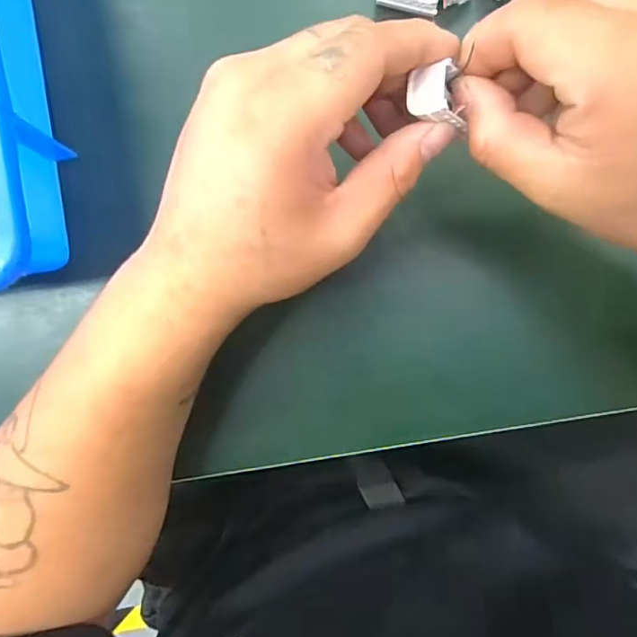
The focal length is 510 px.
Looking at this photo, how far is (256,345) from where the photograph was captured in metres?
0.332

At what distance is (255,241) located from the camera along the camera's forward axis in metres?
0.181

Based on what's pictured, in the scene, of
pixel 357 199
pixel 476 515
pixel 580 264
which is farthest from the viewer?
pixel 476 515

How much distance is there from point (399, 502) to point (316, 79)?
0.298m

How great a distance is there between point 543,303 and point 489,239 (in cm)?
5.6

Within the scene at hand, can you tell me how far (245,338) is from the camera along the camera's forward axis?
331 millimetres

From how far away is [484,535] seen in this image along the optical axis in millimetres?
339

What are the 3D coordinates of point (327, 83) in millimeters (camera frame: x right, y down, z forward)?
(3, -76, 164)

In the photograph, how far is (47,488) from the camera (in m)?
0.227

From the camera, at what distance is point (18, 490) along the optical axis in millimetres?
229

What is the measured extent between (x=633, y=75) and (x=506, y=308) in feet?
0.698

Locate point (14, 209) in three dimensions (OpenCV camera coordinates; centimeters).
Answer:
(-11.9, -4.3, 21.1)

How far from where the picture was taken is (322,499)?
1.248ft

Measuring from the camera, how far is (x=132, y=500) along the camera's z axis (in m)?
0.251

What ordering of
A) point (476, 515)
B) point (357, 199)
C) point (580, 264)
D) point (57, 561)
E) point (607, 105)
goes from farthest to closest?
point (476, 515) → point (580, 264) → point (57, 561) → point (357, 199) → point (607, 105)

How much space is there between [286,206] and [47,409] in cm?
14.0

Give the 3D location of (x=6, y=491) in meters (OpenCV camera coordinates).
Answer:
(-0.133, 0.075, 0.231)

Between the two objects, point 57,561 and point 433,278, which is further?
point 433,278

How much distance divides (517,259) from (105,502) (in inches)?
10.87

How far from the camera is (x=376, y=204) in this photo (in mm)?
194

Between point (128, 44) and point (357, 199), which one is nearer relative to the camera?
point (357, 199)

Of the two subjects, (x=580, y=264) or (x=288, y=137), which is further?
(x=580, y=264)

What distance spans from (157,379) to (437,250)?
207mm
